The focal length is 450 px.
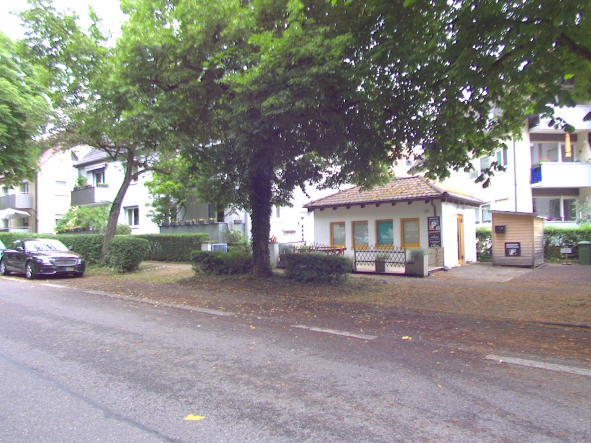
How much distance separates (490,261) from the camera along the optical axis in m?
20.6

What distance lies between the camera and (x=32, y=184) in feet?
130

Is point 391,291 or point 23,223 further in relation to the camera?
point 23,223

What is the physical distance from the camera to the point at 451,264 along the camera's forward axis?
17.3 m

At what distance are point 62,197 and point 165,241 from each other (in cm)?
2285

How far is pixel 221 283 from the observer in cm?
1297

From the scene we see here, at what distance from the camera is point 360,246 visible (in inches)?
759

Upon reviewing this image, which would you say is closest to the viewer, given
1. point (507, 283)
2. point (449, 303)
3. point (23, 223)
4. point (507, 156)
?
point (449, 303)

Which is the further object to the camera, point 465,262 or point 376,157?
point 465,262

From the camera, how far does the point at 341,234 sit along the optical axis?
20.1 metres

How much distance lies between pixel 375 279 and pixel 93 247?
38.0ft

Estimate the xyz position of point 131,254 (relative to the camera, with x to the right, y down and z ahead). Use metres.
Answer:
(-6.25, 1.24, 17.16)

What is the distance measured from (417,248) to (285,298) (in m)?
8.60

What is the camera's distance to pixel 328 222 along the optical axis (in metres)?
20.3

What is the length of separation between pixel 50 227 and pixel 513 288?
127 ft

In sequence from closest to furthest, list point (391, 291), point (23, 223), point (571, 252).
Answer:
point (391, 291) → point (571, 252) → point (23, 223)

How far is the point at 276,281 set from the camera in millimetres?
12133

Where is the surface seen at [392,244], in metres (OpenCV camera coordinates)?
(4.06, 0.91, 18.50)

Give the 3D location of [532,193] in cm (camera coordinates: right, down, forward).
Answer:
(1178, -133, 2209)

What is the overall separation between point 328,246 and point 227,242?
5295 millimetres

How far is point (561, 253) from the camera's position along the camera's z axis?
19.0 metres

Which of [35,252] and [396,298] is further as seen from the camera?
[35,252]

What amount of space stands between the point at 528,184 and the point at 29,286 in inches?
858
